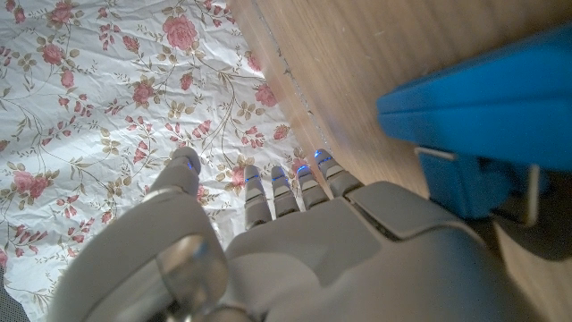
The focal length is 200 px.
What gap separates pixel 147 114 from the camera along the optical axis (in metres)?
0.52

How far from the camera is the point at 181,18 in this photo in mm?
523

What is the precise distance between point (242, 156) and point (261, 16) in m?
0.31

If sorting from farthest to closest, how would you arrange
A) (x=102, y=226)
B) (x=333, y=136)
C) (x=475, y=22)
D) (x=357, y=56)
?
(x=102, y=226) > (x=333, y=136) > (x=357, y=56) > (x=475, y=22)

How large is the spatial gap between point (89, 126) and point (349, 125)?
652 mm

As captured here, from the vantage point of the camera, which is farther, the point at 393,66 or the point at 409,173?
the point at 409,173

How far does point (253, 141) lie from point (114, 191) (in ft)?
1.23

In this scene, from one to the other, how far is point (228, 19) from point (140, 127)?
345mm

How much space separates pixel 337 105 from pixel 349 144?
0.04 meters

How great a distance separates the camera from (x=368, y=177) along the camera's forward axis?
19.3cm

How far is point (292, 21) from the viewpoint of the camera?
0.595ft

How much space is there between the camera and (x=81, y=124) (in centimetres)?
51.9

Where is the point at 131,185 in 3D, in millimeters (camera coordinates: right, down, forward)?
(-387, 47, 517)

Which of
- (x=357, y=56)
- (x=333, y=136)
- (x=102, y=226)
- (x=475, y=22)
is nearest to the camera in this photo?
(x=475, y=22)

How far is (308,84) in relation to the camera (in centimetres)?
22.3

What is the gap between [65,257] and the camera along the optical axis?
500 mm

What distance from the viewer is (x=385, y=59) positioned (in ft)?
0.33

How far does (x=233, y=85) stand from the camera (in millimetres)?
530

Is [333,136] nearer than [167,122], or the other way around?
[333,136]

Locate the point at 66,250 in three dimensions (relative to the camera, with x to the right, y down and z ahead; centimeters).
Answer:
(-53.5, 19.5, 49.9)

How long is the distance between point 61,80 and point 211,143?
419 mm

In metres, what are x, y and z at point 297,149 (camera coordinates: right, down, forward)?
(0.042, -0.039, 0.533)
